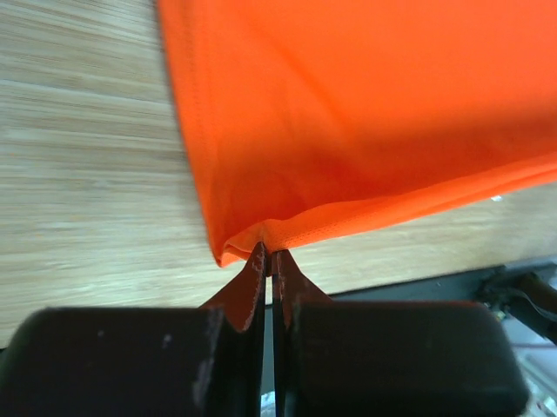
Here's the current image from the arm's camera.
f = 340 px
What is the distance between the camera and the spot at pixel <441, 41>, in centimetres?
Approximately 20.8 cm.
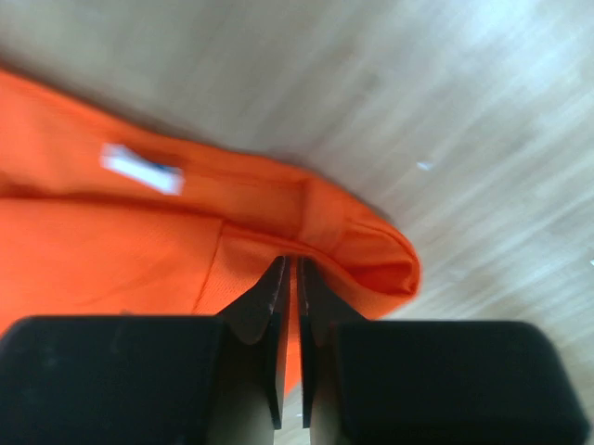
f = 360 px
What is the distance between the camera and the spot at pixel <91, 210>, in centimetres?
Approximately 14.8 cm.
